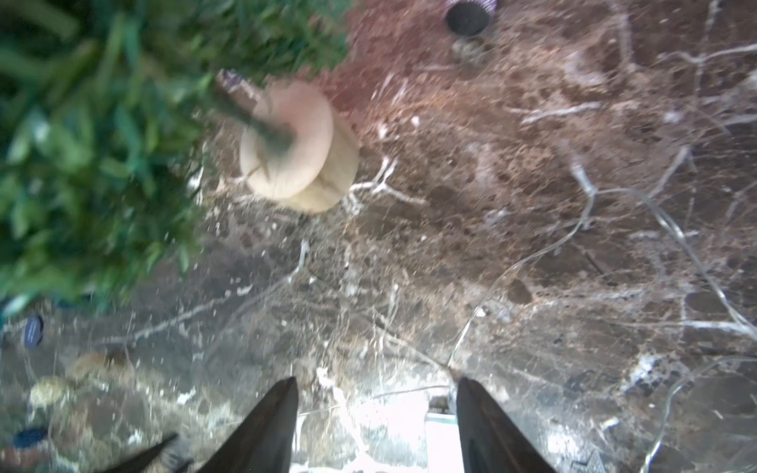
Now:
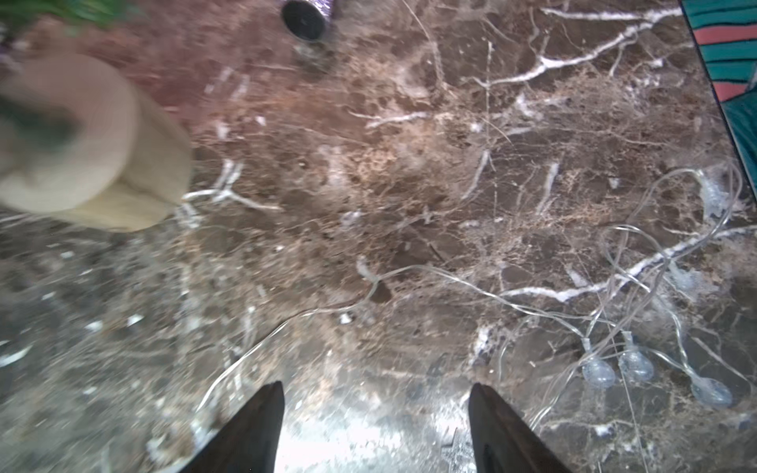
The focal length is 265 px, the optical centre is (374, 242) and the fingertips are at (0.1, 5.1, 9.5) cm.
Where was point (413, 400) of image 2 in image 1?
[545, 407]
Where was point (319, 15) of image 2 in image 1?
[485, 10]
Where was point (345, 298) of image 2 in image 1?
[481, 292]
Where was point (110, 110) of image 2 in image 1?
[315, 124]
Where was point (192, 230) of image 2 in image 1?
[354, 215]
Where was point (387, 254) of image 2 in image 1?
[532, 256]
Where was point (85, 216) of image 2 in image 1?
[293, 201]
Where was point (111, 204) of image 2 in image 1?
[309, 194]
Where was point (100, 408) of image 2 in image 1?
[289, 336]
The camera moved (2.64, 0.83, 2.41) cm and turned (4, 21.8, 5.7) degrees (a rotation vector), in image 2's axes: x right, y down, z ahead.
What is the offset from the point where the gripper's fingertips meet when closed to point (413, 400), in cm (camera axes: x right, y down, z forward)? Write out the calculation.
Match in image 1: (545, 407)
Lens distortion: small
Corrected for the turn = (545, 407) rotated by (-4, -21.8, -5.7) degrees = (443, 394)
Shift in x = 443 − 413 = 30 px
Pixels from centre = 443 − 374 = 69 px
Depth = (focal length × move right − pixels from centre × move ahead) ÷ shift = (265 × 2.64 − 69 × 2.41) ÷ 30 = (699.6 − 166.29) ÷ 30 = 533.31 ÷ 30 = 17.8 cm
Right of the camera ≈ 2.6 cm
Down from the camera ≈ 9.9 cm
From the fingertips = (right, down, depth) − fingertips = (2.6, 9.9, 17.8) − (0.1, 5.1, 9.5) = (2.5, 4.8, 8.3) cm
Between the fingers? no
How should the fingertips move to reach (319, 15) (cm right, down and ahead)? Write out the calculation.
Match in image 1: (485, 10)
Lens distortion: small
Corrected for the turn = (485, 10) rotated by (-4, -21.8, -5.7) degrees = (356, 50)
Shift in x = 356 − 319 = 37 px
Pixels from centre = 356 − 374 = -18 px
Depth = (focal length × move right − pixels from centre × move ahead) ÷ shift = (265 × 2.64 − (-18) × 2.41) ÷ 37 = (699.6 − (-43.38)) ÷ 37 = 742.98 ÷ 37 = 20.1 cm
Right of the camera ≈ -4.2 cm
Down from the camera ≈ -16.2 cm
From the fingertips = (right, down, depth) − fingertips = (-4.2, -16.2, 20.1) − (0.1, 5.1, 9.5) = (-4.3, -21.3, 10.6) cm
Between the fingers? no
